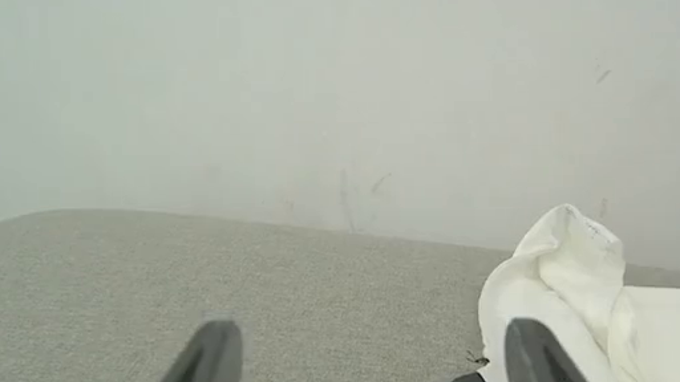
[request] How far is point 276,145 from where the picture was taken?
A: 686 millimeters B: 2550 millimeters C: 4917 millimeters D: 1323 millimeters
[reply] A
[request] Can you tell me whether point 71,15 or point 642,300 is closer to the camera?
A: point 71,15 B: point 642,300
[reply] B
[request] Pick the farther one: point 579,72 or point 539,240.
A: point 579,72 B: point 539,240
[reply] A
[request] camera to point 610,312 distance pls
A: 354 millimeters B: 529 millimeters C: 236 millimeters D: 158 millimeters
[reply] A
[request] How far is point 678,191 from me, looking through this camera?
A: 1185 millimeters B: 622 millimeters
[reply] B
